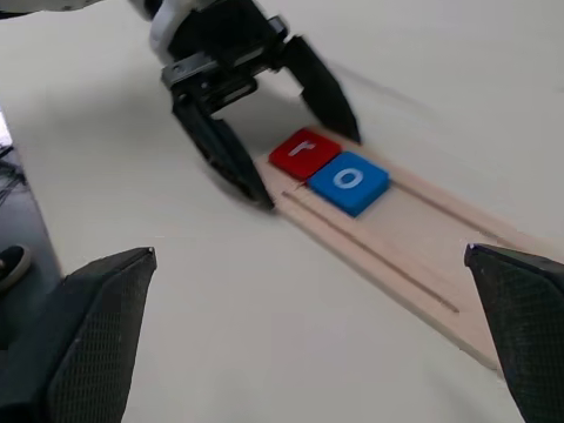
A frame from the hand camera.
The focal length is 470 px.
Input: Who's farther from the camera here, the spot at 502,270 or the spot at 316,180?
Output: spot at 316,180
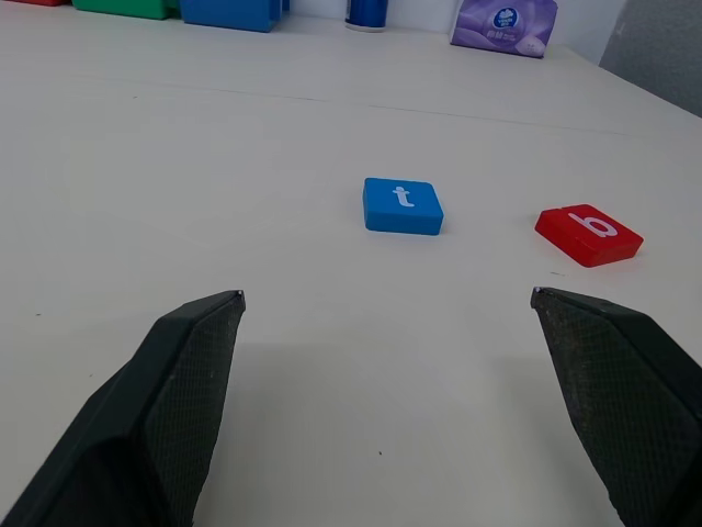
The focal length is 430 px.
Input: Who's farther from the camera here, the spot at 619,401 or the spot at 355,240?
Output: spot at 355,240
